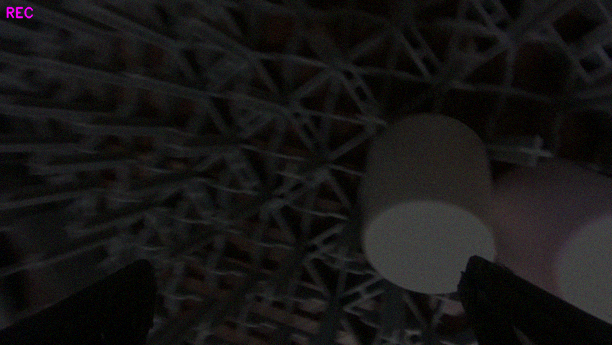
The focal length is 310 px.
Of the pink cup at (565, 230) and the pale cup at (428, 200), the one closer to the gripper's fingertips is the pale cup.
